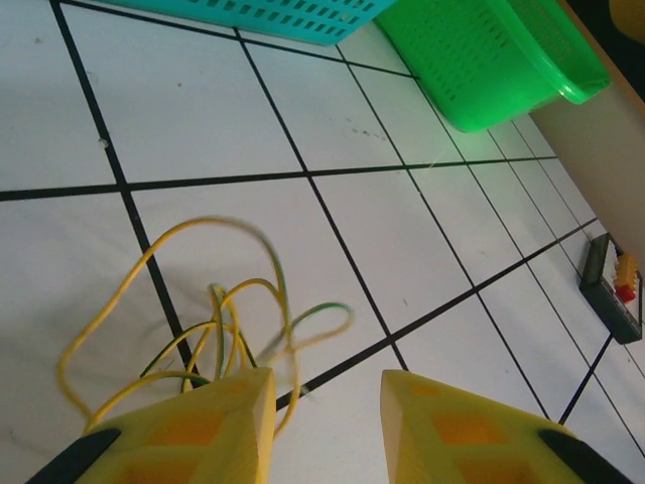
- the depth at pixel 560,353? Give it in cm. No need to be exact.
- Depth: 30 cm.
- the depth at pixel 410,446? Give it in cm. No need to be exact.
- Depth: 7 cm.
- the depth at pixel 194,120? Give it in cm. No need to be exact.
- Depth: 19 cm.
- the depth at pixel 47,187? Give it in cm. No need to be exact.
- Depth: 14 cm.
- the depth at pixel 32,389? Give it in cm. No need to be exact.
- Depth: 11 cm.
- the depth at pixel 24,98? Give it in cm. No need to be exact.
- Depth: 15 cm.
